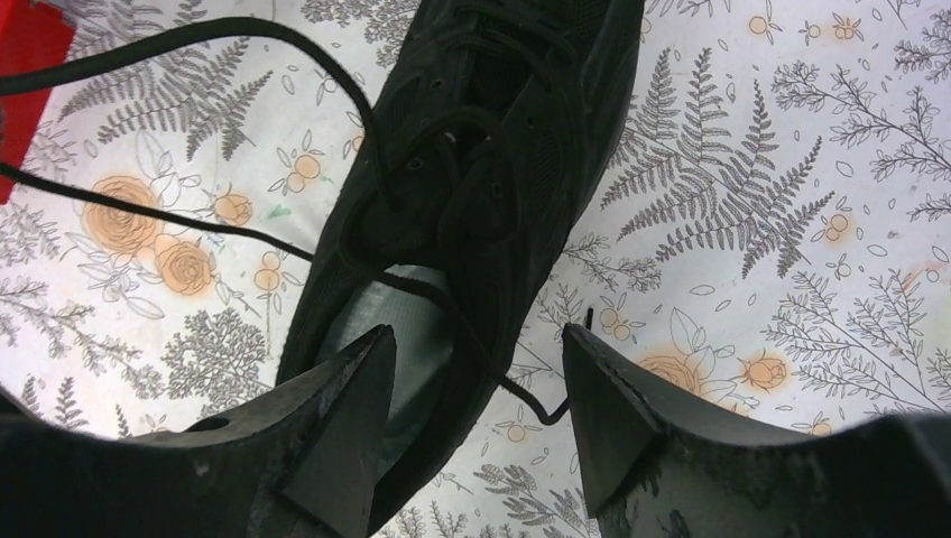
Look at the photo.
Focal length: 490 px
The left/right displacement of the red cube @ [34, 30] relative to the tool tip is 203 mm left.
The left/right displacement of the shoe @ [500, 112] relative to the tool tip is 8 mm right.
